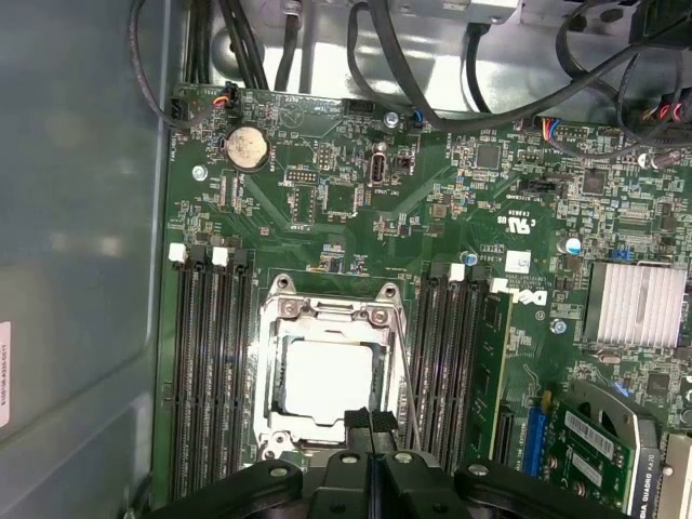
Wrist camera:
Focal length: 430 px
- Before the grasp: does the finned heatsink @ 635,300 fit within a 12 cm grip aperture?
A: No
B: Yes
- B: Yes
